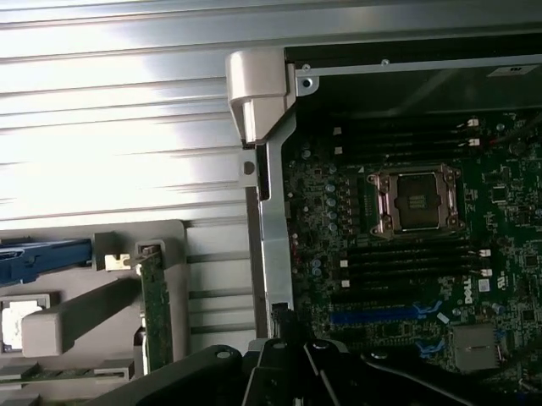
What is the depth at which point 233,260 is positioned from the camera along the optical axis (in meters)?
0.371

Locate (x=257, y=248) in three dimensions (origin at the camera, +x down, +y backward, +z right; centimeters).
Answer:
(4.3, -35.3, -1.4)

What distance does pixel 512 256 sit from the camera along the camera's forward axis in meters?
0.355

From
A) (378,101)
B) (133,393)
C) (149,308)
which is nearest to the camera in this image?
(133,393)

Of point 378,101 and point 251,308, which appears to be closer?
point 378,101

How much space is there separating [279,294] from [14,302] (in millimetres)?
315

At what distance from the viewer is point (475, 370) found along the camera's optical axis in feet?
1.153

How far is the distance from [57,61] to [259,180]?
0.317 metres

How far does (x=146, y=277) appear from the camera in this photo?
29.4 cm

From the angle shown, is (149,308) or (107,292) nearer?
(149,308)

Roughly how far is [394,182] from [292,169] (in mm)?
108

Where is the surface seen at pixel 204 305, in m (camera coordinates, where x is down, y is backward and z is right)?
(0.110, -0.370, -0.073)

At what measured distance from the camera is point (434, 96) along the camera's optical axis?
0.984ft

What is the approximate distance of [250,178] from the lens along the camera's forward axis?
220mm

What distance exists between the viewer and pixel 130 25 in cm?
37.5

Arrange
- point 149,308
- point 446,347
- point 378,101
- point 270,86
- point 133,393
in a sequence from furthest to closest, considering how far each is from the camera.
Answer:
point 446,347 → point 378,101 → point 149,308 → point 270,86 → point 133,393

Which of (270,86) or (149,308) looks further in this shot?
(149,308)

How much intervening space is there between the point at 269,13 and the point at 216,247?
271 mm

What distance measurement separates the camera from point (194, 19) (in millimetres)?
375

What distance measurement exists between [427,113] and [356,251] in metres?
0.165

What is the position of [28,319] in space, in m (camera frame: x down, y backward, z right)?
(0.077, -0.226, -0.166)

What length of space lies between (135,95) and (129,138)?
5.0 centimetres

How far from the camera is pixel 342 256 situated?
0.337 m
